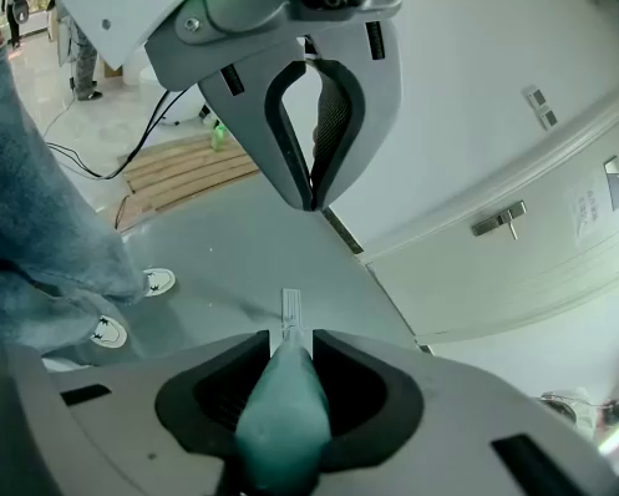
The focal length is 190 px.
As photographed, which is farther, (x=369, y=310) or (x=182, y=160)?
(x=369, y=310)

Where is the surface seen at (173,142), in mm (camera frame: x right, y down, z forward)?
(-1170, -917, 1249)

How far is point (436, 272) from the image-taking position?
1370mm

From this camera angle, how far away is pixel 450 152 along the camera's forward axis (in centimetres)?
92.6

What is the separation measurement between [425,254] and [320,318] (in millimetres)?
920

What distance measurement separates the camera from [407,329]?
70.20 inches

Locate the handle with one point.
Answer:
(282, 414)

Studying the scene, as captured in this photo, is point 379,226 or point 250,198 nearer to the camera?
point 250,198

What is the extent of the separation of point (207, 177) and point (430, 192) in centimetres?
155.7

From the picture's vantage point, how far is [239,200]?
1184 mm

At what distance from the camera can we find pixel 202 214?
99.5 centimetres

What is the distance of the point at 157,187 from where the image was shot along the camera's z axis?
977mm

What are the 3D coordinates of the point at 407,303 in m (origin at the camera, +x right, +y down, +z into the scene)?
(0.925, 0.522, 1.666)

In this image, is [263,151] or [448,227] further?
[448,227]

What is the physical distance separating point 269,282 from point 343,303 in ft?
1.979

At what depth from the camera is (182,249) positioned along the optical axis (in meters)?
0.862

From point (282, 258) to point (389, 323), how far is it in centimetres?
118.4

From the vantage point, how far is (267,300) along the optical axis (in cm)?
105.2
